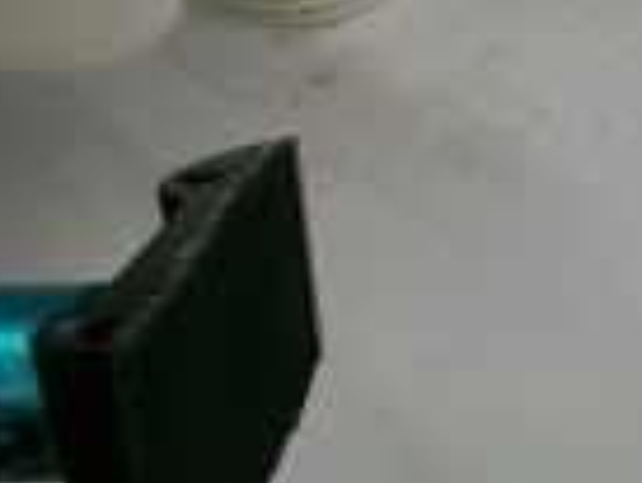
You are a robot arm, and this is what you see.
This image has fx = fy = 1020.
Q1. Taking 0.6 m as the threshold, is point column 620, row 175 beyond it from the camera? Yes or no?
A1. no

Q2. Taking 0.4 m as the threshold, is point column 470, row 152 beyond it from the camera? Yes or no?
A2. no

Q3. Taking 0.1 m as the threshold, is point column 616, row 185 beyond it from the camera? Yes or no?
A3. yes

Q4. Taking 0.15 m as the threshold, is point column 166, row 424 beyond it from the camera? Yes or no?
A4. no

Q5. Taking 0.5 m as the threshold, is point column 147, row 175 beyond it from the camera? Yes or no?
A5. no

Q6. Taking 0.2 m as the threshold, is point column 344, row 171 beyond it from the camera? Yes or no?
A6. yes

